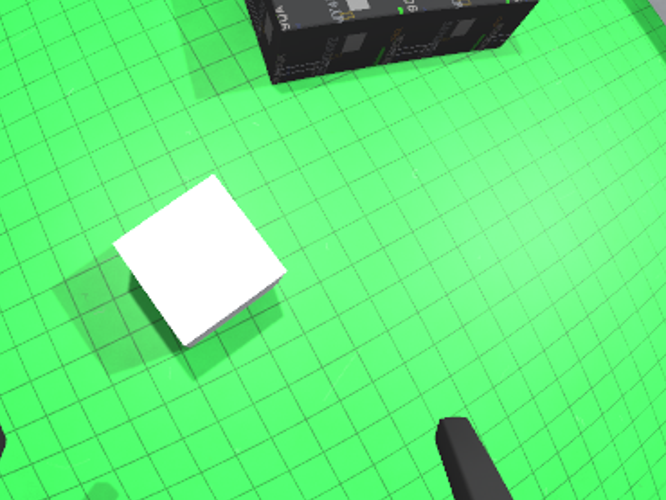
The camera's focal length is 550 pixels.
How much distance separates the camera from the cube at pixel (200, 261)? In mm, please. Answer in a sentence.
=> In camera coordinates, the cube at pixel (200, 261) has a depth of 209 millimetres.
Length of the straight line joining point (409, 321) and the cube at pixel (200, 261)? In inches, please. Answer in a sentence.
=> The vector from point (409, 321) to the cube at pixel (200, 261) has a length of 4.5 inches.
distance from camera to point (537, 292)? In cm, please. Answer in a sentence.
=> Point (537, 292) appears at a camera distance of 29.2 centimetres.
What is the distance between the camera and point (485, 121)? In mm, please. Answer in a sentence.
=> Point (485, 121) is at a depth of 306 millimetres.
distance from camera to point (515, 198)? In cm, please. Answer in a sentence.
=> Point (515, 198) appears at a camera distance of 30.0 centimetres.
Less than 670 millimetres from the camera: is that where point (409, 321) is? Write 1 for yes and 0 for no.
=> 1
